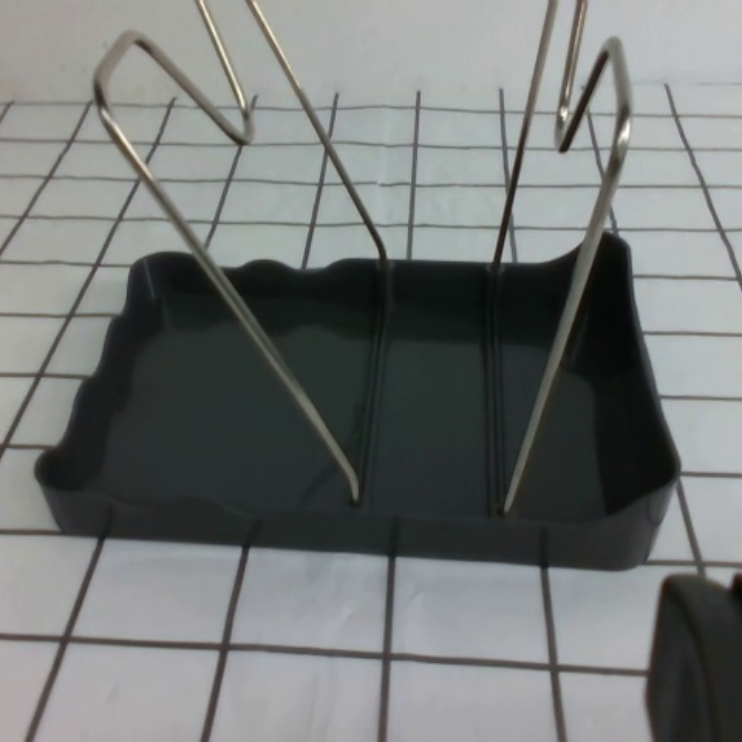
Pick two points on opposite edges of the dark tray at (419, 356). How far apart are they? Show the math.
Real size ≈ 21.9 cm
Edges: (98, 368), (658, 405)
Size in the image = √((658 − 98)² + (405 − 368)²) = 561 px
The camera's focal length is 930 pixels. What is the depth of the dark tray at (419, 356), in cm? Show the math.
Depth = focal length × real size / size in the image = 930 × 21.9 / 561 = 36.3 cm
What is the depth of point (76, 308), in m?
0.420
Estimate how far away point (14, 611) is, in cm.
30.2
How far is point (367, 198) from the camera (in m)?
0.491
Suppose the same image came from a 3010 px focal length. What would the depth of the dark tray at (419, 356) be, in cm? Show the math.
Depth = focal length × real size / size in the image = 3010 × 21.9 / 561 = 117.5 cm
